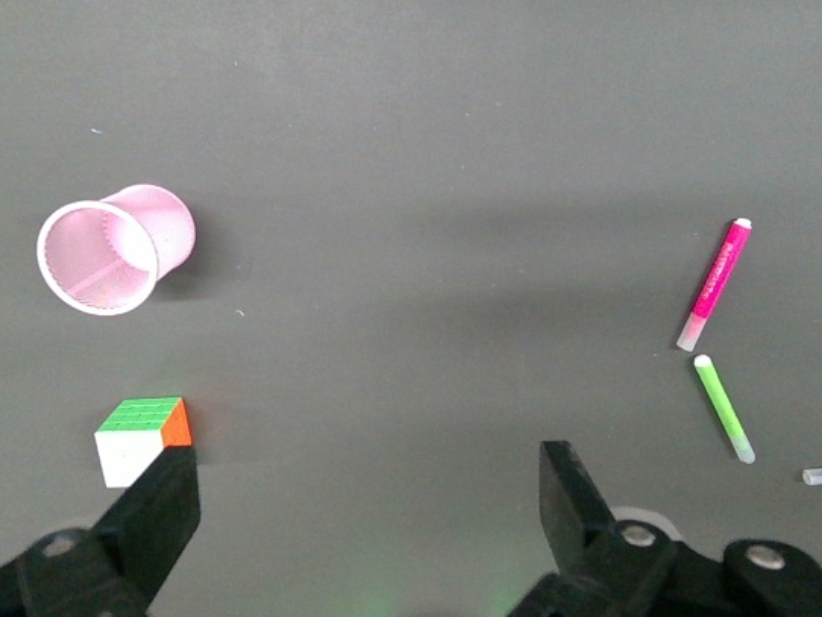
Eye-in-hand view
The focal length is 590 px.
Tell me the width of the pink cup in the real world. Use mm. 86 millimetres.
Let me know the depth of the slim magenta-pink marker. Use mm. 526 millimetres.
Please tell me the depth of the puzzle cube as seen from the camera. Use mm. 538 millimetres.
